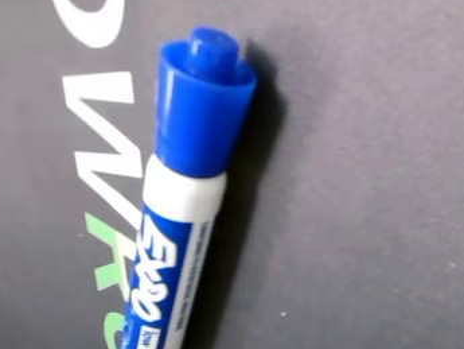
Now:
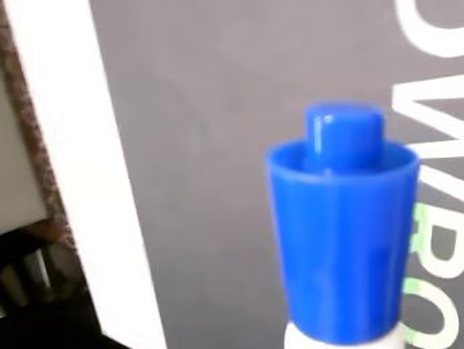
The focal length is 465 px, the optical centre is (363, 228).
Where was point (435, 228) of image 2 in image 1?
[126, 259]
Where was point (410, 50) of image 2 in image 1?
[62, 35]
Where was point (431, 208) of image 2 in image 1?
[117, 234]
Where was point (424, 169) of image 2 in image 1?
[103, 185]
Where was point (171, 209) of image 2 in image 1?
out of view
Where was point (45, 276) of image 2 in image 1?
hidden
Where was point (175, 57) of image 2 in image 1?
out of view
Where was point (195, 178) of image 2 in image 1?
out of view
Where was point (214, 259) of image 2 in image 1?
out of view
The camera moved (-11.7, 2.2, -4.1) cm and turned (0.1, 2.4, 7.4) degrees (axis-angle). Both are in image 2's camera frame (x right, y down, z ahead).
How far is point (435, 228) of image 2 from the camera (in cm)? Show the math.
In image 1: (126, 259)
Lens distortion: small
With the camera's turn undone = (126, 259) rotated by (-0.1, -2.4, -7.4) degrees = (107, 293)
Parallax in x = 107 - 435 = -328 px
Pixels from centre = 107 - 363 = -256 px
Depth = (focal length * move right - pixels from centre * move ahead) / parallax = (465 * (-11.7) - (-256) * (-4.1)) / (-328) = (-5440.5 - 1049.6) / (-328) = -6490.1 / (-328) = 19.8 cm
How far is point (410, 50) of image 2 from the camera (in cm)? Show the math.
In image 1: (62, 35)
Lens distortion: small
With the camera's turn undone = (62, 35) rotated by (-0.1, -2.4, -7.4) degrees = (11, 73)
Parallax in x = 11 - 410 = -399 px
Pixels from centre = 11 - 363 = -352 px
Depth = (focal length * move right - pixels from centre * move ahead) / parallax = (465 * (-11.7) - (-352) * (-4.1)) / (-399) = (-5440.5 - 1443.2) / (-399) = -6883.7 / (-399) = 17.3 cm
